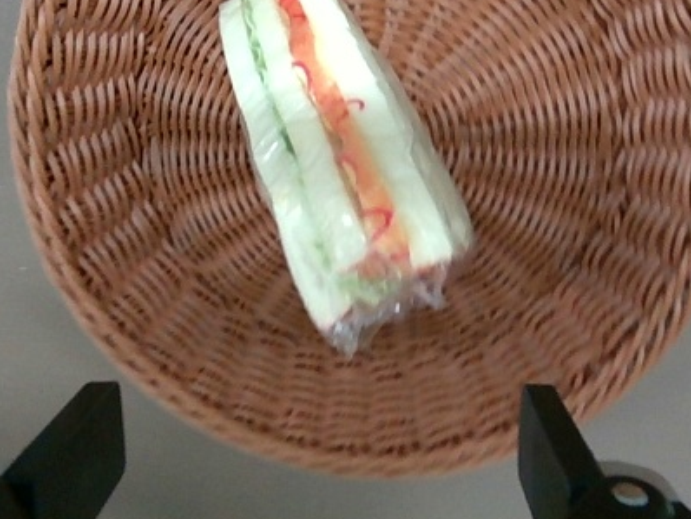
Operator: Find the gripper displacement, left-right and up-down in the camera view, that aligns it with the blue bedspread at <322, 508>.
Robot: Not in view
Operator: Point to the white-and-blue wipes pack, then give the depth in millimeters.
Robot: Not in this picture
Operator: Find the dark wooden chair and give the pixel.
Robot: Can't see any dark wooden chair
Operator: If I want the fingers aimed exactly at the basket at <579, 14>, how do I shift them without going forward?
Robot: Right: 100 mm / up: 101 mm
